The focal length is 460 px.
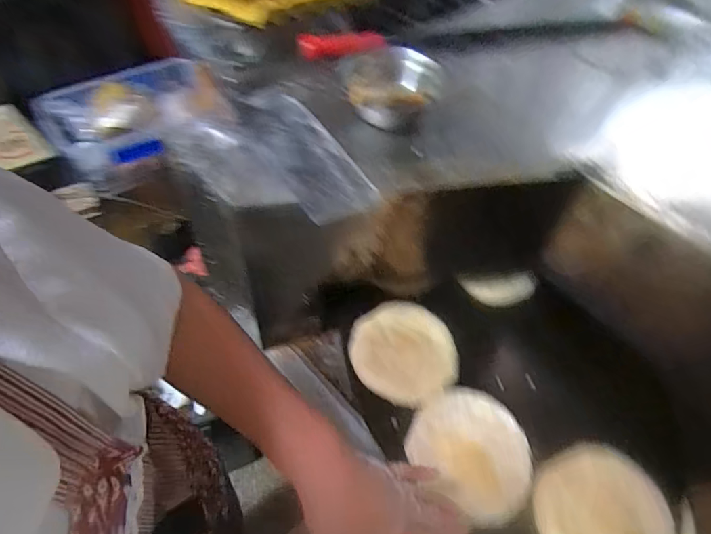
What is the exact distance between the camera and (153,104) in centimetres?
92.8

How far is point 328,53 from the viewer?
2.183 ft

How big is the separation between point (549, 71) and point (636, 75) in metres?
0.16

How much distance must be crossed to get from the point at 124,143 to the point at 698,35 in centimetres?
100.8

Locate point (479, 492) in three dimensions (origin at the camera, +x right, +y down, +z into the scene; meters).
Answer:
(0.145, 0.263, 0.536)

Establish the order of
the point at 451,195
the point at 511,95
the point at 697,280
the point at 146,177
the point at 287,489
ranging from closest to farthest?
the point at 697,280, the point at 451,195, the point at 511,95, the point at 146,177, the point at 287,489

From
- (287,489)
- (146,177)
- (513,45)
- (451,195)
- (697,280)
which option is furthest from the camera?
(287,489)

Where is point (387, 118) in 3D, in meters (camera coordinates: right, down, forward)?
(0.038, -0.174, 0.536)

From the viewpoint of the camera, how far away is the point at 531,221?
644 millimetres

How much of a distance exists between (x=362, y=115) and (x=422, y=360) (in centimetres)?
32.2

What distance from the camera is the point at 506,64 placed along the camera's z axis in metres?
0.76

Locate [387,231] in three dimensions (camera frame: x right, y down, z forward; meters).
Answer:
(0.036, -0.039, 0.506)

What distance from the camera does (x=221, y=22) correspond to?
2.916 ft

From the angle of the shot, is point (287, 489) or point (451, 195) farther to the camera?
point (287, 489)

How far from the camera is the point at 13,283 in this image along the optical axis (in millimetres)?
204

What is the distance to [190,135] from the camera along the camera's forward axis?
51.9 centimetres

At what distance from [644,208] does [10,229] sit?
0.56 meters

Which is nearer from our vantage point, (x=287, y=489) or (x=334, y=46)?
(x=334, y=46)

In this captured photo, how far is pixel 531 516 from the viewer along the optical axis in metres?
0.52

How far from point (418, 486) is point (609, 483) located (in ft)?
0.84

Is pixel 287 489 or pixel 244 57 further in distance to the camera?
pixel 287 489

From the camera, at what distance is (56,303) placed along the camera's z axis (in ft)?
0.71

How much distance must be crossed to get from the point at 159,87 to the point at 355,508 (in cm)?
97.1
